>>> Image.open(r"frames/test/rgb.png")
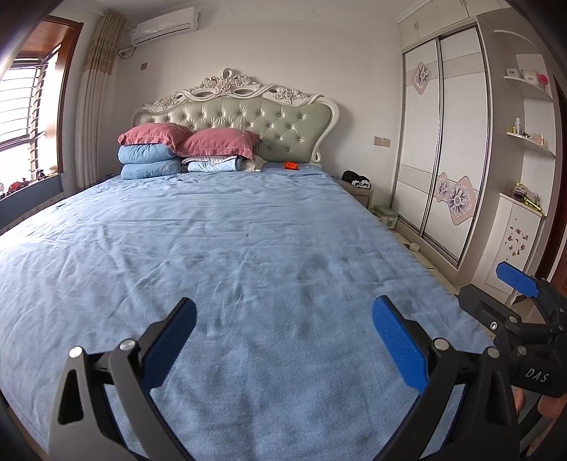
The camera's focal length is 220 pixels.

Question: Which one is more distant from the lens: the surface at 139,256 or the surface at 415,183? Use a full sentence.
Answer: Ranking the surface at 139,256 and the surface at 415,183 by depth, the farther comes out as the surface at 415,183.

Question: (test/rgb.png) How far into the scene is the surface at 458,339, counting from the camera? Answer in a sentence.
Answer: The distance from the camera to the surface at 458,339 comes out to 8.9 inches.

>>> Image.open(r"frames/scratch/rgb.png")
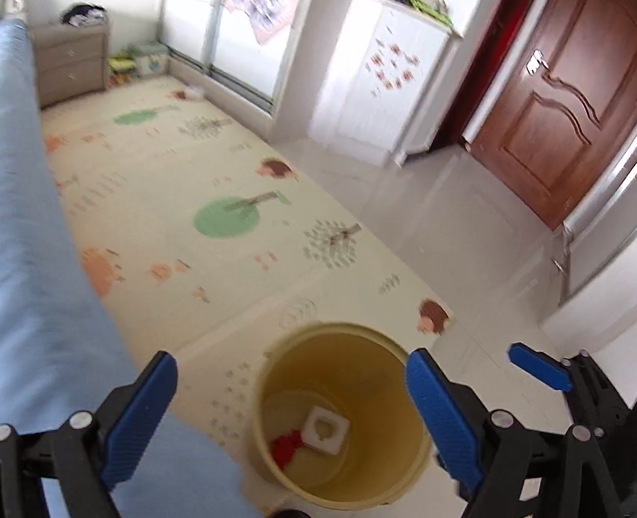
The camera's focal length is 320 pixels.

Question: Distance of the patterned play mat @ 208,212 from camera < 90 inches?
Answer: yep

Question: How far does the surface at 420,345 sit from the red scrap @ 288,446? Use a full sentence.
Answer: The actual distance between the red scrap @ 288,446 and the surface at 420,345 is close to 18.8 inches.

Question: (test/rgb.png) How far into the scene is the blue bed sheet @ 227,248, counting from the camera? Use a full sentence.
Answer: Looking through the camera, the blue bed sheet @ 227,248 is about 18.5 inches away.

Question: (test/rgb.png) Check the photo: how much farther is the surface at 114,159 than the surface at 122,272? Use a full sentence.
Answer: Seen from the camera, the surface at 114,159 lies further off than the surface at 122,272 by about 54.6 inches.

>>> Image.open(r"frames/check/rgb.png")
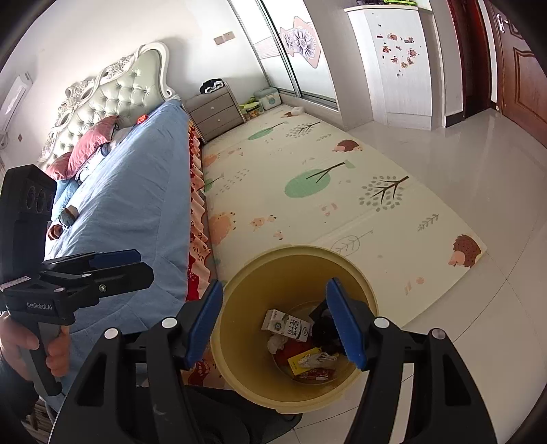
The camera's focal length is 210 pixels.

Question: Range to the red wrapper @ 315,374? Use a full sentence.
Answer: The range from the camera to the red wrapper @ 315,374 is 16.4 inches.

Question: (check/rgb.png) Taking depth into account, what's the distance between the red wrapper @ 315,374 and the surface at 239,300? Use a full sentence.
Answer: The vector from the red wrapper @ 315,374 to the surface at 239,300 has a length of 10.8 inches.

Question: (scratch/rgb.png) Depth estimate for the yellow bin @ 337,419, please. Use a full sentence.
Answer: In camera coordinates, the yellow bin @ 337,419 has a depth of 23.4 inches.

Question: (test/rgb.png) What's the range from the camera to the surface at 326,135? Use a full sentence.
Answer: As far as I can tell, the surface at 326,135 is 72.5 inches from the camera.

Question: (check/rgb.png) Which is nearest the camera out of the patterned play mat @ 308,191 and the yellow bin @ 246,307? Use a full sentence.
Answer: Between the patterned play mat @ 308,191 and the yellow bin @ 246,307, the one more in the foreground is the yellow bin.

